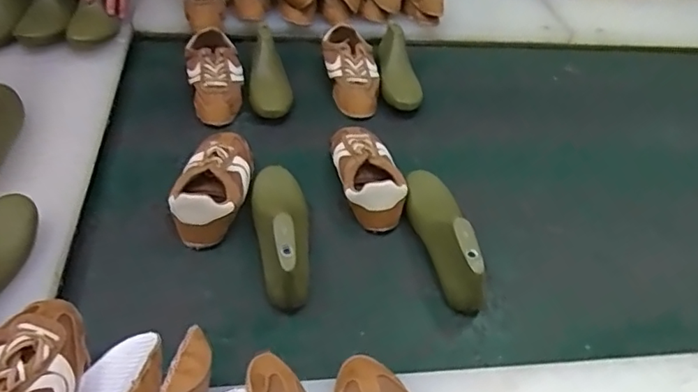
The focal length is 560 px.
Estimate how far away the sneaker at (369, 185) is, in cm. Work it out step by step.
Edges: (343, 127), (394, 228)
True span across the view ≈ 18.9 cm
Span in the image = √((394 - 343)² + (228 - 127)²) = 113 px
Distance = focal length · true span / span in the image = 560 · 18.9 / 113 = 93.7 cm
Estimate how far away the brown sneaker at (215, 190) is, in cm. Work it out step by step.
Edges: (241, 136), (182, 242)
True span across the view ≈ 19.1 cm
Span in the image = √((241 - 182)² + (242 - 136)²) = 121 px
Distance = focal length · true span / span in the image = 560 · 19.1 / 121 = 88.4 cm
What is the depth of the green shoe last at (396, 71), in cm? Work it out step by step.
Edges: (387, 23), (415, 109)
True span across the view ≈ 19.1 cm
Span in the image = √((415 - 387)² + (109 - 23)²) = 90 px
Distance = focal length · true span / span in the image = 560 · 19.1 / 90 = 118.8 cm
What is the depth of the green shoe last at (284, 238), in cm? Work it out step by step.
Edges: (272, 165), (293, 311)
True span across the view ≈ 21.3 cm
Span in the image = √((293 - 272)² + (311 - 165)²) = 148 px
Distance = focal length · true span / span in the image = 560 · 21.3 / 148 = 80.6 cm
